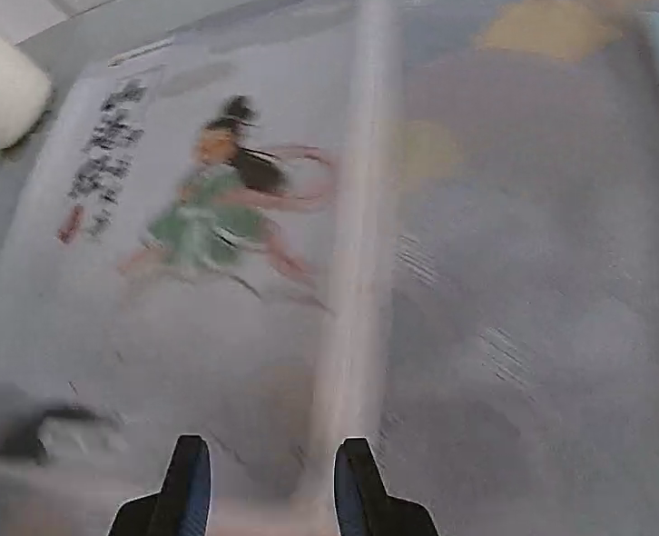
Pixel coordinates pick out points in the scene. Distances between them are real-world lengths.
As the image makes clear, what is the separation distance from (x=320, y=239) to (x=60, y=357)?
10.0 centimetres

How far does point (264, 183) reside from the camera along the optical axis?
0.601ft

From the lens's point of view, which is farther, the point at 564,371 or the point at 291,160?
the point at 291,160

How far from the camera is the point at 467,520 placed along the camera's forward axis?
0.387ft

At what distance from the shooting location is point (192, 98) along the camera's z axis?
0.730 feet

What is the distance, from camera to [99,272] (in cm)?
19.1

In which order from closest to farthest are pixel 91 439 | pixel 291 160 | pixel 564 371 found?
pixel 564 371, pixel 91 439, pixel 291 160

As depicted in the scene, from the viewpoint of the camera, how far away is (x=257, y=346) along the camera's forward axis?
0.154 metres

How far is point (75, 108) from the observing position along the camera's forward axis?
251 millimetres

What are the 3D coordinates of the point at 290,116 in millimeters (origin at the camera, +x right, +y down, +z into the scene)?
(-13, -54, 196)

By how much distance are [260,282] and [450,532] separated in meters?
0.088

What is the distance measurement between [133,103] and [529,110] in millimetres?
169

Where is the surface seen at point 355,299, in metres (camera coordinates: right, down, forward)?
(0.007, 0.008, 0.151)

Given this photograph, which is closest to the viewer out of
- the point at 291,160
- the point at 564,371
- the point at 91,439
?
the point at 564,371

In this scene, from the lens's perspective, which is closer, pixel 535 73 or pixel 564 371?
pixel 564 371

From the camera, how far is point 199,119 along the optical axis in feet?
0.702

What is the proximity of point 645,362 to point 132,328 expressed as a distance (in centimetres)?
15.1

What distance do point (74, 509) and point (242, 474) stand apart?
0.068m

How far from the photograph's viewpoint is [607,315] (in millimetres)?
129

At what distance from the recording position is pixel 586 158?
5.96 inches

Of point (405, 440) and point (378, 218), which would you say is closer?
point (405, 440)

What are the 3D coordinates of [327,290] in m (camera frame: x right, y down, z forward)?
(-0.001, 0.006, 0.154)

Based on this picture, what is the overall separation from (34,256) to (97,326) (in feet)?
0.189
